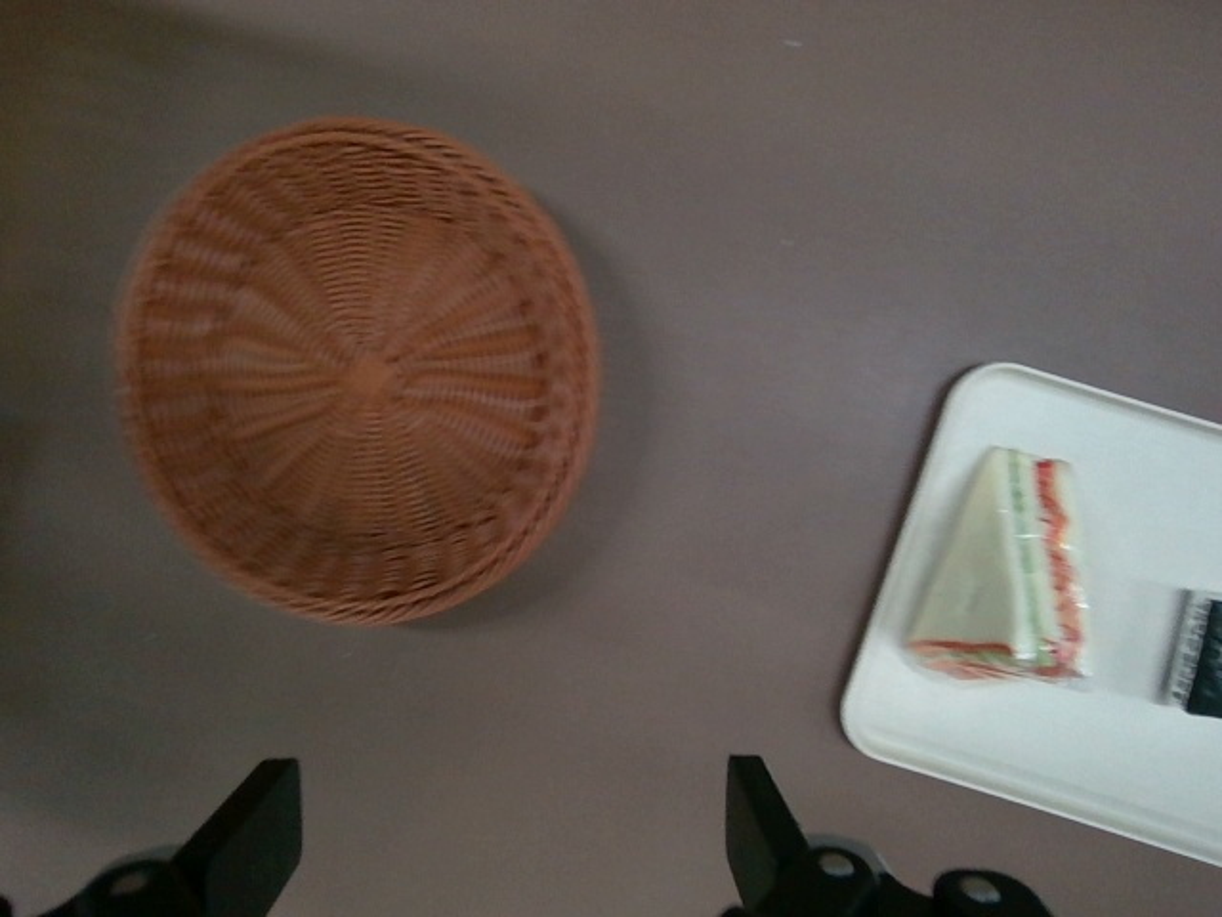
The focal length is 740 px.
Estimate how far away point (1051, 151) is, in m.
0.45
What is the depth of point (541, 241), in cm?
42.3
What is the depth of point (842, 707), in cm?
47.7
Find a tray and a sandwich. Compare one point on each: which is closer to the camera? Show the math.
Tray: at (1146, 449), depth ≈ 45.8 cm
Sandwich: at (1005, 575), depth ≈ 41.1 cm
Depths: 41.1 < 45.8
Answer: sandwich
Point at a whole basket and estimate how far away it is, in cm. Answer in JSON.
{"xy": [354, 363], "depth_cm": 47.2}
